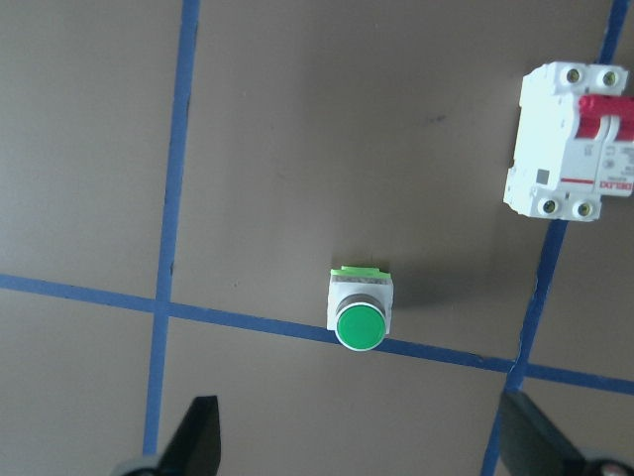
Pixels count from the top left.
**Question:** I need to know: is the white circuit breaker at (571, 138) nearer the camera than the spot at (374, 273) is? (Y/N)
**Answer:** Y

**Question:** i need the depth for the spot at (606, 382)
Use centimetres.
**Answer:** Depth: 29.7cm.

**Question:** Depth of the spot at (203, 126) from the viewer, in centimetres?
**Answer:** 27.7cm, roughly.

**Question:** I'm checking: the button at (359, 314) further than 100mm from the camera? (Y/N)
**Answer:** Y

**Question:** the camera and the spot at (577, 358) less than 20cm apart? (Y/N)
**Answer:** N

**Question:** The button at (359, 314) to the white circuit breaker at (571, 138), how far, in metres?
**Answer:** Looks like 0.127m.

